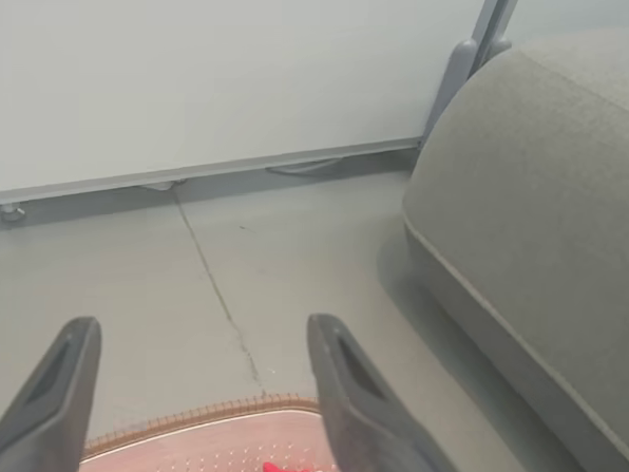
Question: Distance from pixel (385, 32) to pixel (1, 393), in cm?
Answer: 67.6

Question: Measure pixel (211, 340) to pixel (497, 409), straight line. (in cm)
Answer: 32.4

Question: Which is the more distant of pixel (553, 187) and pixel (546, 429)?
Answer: pixel (546, 429)

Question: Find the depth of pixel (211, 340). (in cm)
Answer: 59.3

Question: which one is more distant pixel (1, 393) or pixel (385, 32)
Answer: pixel (385, 32)

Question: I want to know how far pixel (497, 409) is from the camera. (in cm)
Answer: 60.3

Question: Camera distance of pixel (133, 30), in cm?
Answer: 57.5

